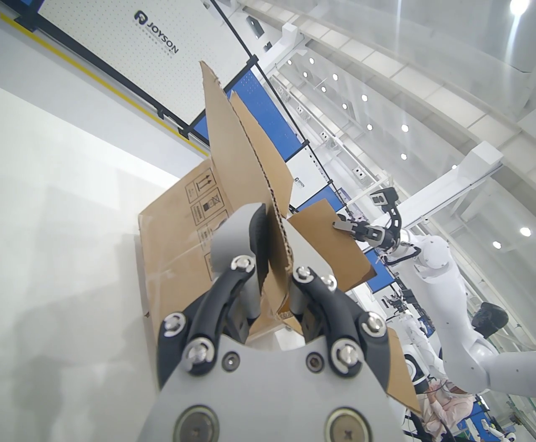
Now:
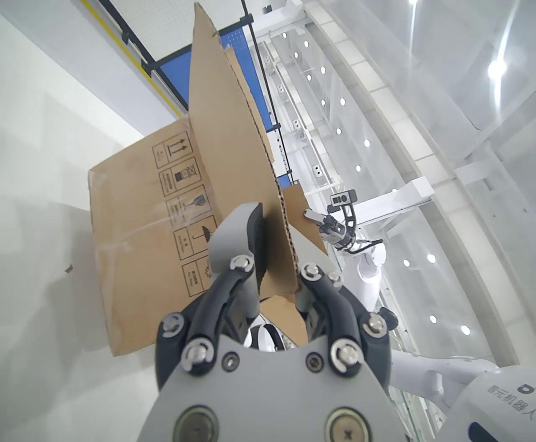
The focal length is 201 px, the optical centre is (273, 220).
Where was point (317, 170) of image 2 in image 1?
[359, 173]
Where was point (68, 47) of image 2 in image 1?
[120, 136]
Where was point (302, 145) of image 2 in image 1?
[336, 152]
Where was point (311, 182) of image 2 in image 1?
[356, 186]
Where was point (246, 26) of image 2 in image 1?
[254, 67]
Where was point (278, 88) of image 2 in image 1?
[297, 110]
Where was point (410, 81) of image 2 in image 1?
[429, 52]
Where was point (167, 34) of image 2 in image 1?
[192, 100]
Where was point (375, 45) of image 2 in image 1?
[380, 33]
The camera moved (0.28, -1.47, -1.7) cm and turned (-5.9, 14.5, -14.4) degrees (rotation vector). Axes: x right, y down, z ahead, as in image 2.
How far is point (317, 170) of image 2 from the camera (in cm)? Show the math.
Same point in image 1: (359, 173)
Lens distortion: small
With the camera's turn undone = (359, 173) rotated by (5.9, -14.5, 14.4) degrees = (316, 171)
Shift in x = 316 - 317 = -1 px, too small to triangulate
Depth by eye: about 728.6 cm
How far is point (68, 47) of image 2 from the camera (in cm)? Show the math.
Same point in image 1: (120, 136)
Lens distortion: too large to triangulate
Depth by eye: about 105.3 cm
